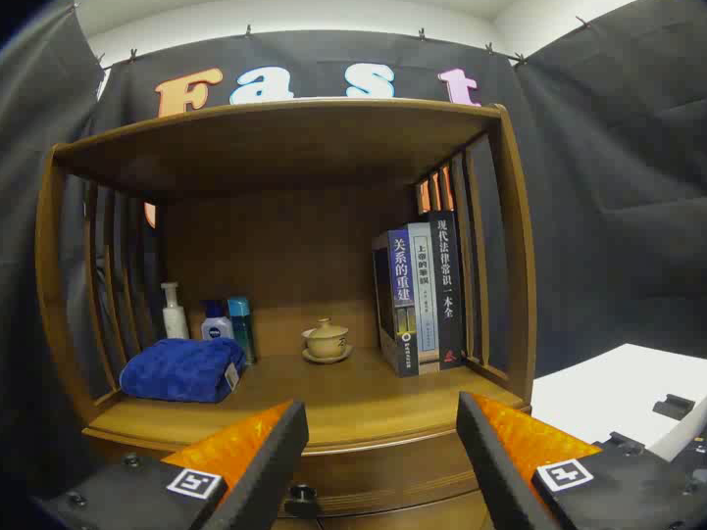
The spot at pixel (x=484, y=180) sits 89.5 cm from the camera.
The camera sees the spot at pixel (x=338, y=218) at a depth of 65.5 cm.
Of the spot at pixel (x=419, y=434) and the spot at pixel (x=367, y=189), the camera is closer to the spot at pixel (x=419, y=434).
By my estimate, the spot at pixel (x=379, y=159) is 47.5 cm from the camera.
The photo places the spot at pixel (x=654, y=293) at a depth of 72.6 cm.
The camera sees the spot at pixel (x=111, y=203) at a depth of 39.7 cm.
